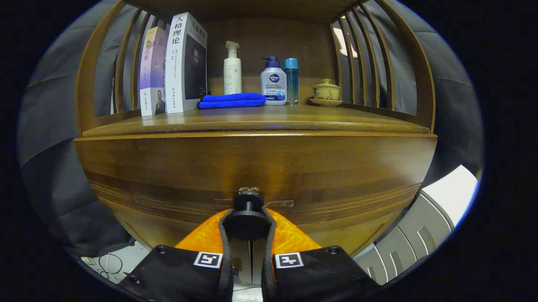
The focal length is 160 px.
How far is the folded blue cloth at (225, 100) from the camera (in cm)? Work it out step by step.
Physical size ≈ 13.4 cm
Edges: (199, 102), (266, 98)
Size in pixels = √((266 − 199)² + (102 − 98)²) = 67 px
Distance = focal length × physical size ÷ size in pixels = 160 × 13.4 ÷ 67 = 32.0 cm
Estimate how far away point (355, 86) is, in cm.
32.2
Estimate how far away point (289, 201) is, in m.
0.15
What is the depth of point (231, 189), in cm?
14.4
